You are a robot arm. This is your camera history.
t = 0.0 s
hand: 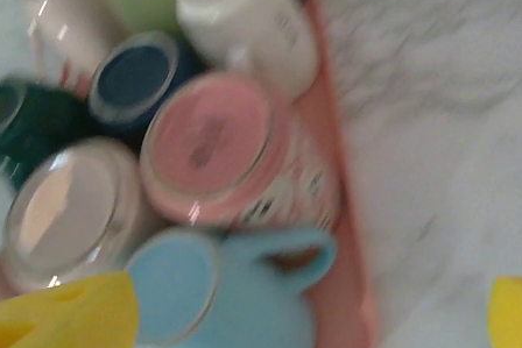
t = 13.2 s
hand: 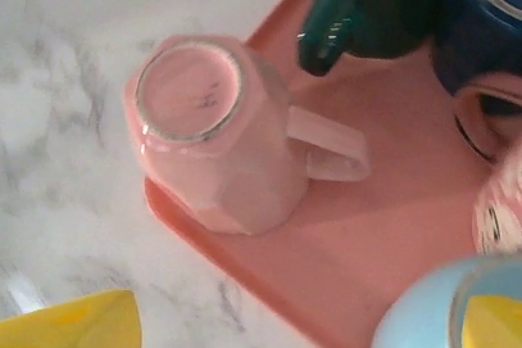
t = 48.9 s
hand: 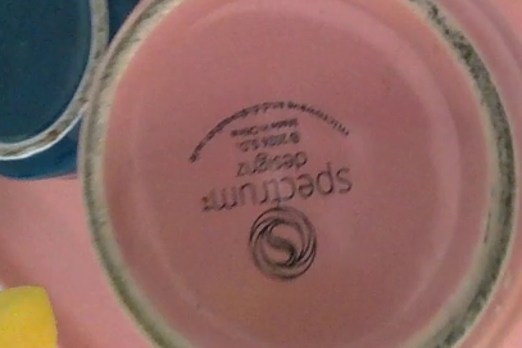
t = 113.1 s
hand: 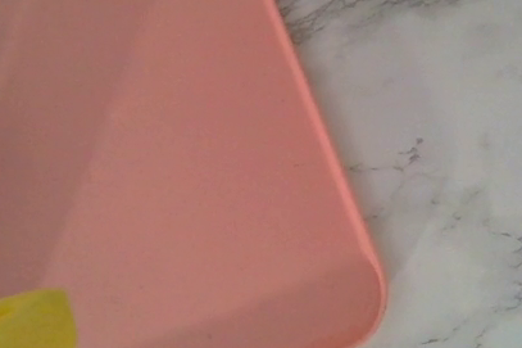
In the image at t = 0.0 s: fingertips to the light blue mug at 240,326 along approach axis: 84 mm
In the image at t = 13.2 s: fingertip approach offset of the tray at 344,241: 165 mm
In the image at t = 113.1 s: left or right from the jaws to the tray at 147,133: Left
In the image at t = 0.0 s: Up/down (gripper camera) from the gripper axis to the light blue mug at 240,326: Down
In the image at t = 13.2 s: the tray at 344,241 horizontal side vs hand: Right
